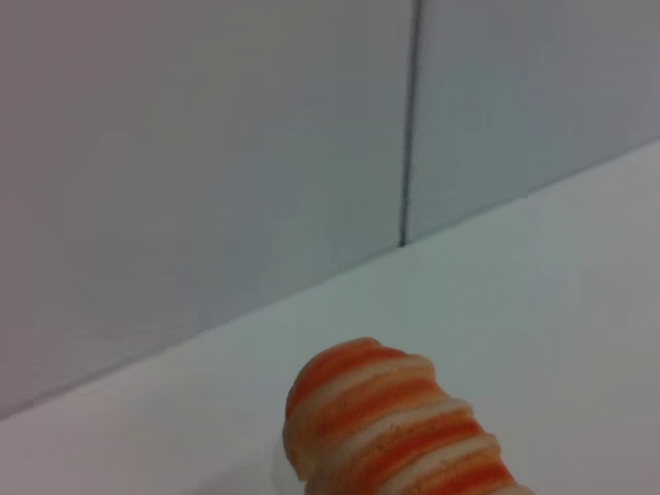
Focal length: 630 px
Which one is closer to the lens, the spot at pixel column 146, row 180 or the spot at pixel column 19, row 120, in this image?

the spot at pixel column 19, row 120

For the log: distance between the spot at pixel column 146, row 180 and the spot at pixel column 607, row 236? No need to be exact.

roughly 331 millimetres

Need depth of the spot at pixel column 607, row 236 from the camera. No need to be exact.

roughly 466 millimetres

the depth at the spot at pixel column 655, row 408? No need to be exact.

roughly 359 millimetres

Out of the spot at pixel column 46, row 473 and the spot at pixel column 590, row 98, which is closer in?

the spot at pixel column 46, row 473

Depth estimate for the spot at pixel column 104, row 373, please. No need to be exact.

roughly 411 millimetres

